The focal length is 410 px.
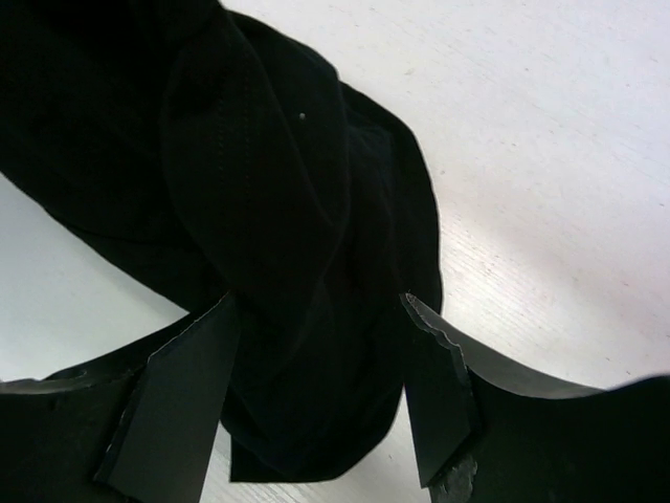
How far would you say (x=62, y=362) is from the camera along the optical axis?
0.261m

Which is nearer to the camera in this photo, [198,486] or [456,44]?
[198,486]

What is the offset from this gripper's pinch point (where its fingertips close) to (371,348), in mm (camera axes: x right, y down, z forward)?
(27, 36, 88)

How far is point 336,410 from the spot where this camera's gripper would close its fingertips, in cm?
9.6

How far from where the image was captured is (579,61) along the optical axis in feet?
1.061

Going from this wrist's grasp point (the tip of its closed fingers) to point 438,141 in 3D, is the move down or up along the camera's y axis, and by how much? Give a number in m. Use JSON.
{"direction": "up", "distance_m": 0.102}

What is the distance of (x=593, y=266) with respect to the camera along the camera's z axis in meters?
0.275

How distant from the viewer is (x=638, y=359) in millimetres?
258

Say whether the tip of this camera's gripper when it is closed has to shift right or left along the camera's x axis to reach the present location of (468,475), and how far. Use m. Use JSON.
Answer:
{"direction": "right", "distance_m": 0.031}

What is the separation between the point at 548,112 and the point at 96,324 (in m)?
0.357

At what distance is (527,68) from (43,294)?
0.393 meters

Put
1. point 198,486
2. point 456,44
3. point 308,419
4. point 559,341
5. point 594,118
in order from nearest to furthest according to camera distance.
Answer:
point 198,486, point 308,419, point 559,341, point 594,118, point 456,44

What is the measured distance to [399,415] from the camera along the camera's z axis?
250 millimetres

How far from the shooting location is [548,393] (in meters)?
0.063

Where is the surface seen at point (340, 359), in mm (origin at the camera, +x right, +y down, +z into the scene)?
(3, 54, 217)

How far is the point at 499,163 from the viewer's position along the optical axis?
29.8cm

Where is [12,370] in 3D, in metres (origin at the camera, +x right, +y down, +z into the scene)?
(-0.207, 0.072, 0.260)

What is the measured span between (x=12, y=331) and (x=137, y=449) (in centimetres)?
26.4

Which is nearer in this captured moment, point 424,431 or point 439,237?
point 424,431

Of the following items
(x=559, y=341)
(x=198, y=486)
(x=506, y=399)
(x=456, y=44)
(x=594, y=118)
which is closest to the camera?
(x=506, y=399)

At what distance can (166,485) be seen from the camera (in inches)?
3.38

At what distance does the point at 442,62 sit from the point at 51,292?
0.333 m

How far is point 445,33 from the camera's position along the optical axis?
1.091ft

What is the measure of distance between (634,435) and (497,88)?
329mm

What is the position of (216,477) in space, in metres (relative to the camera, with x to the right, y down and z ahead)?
(-0.071, 0.130, 0.241)

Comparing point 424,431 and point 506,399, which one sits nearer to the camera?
point 506,399

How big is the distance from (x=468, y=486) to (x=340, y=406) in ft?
0.488
